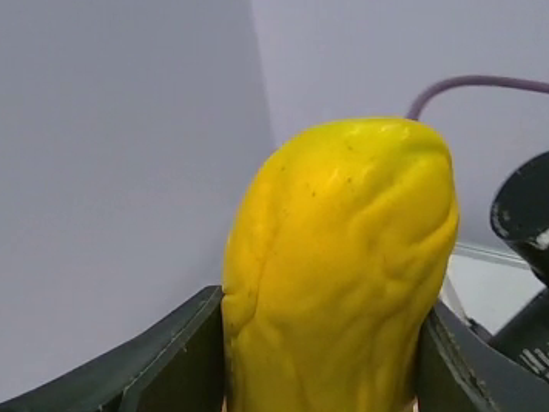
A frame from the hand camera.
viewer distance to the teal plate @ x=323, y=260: teal plate not found
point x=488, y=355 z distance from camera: 3.8 inches
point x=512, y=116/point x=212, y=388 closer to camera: point x=212, y=388
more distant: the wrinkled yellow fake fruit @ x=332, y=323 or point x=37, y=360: point x=37, y=360
